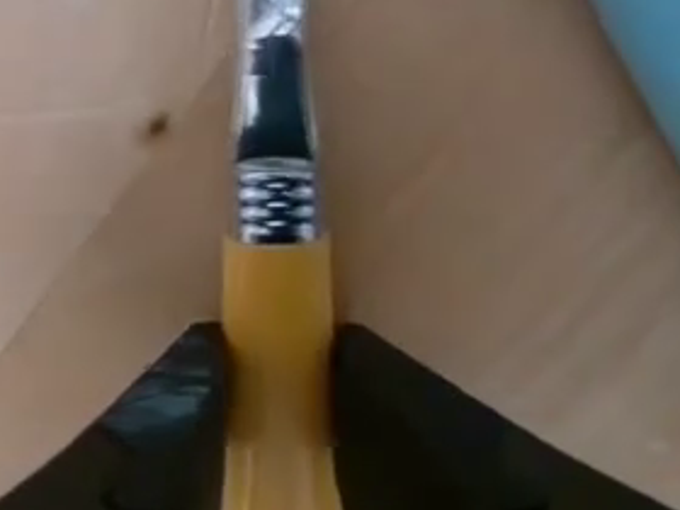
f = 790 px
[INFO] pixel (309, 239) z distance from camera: 9.4 cm
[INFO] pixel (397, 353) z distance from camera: 9.6 cm
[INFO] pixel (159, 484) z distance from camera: 6.2 cm
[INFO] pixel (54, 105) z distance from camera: 9.2 cm
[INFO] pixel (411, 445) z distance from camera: 7.6 cm
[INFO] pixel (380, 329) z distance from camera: 10.5 cm
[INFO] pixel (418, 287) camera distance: 10.4 cm
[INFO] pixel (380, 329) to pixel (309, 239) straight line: 1.8 cm
